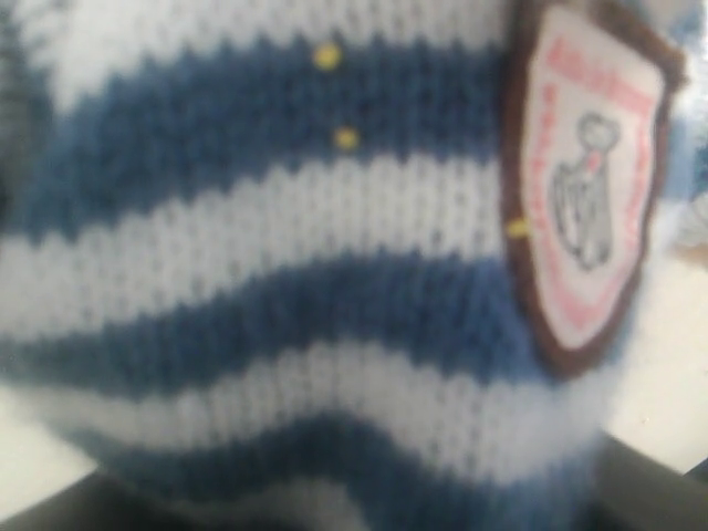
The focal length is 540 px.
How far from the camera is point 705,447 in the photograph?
0.907 ft

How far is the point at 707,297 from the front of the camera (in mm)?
249

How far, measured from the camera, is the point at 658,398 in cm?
26.3

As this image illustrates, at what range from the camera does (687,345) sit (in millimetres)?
256

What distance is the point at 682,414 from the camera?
26.8 cm
